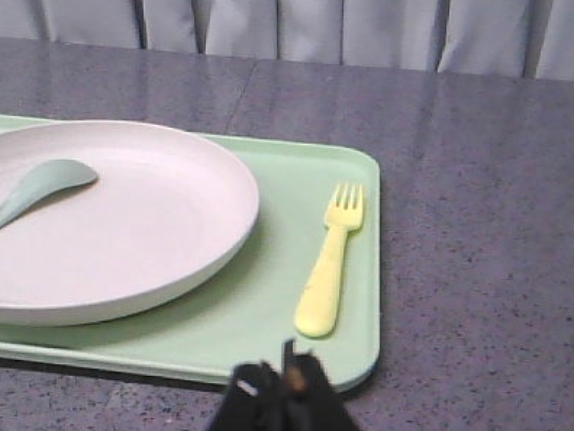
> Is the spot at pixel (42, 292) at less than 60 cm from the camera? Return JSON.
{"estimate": true}
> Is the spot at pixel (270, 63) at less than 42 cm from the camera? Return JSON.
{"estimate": false}
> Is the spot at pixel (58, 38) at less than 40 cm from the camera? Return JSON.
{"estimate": false}
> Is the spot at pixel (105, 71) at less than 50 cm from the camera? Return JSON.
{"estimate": false}
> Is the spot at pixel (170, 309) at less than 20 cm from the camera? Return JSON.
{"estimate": false}
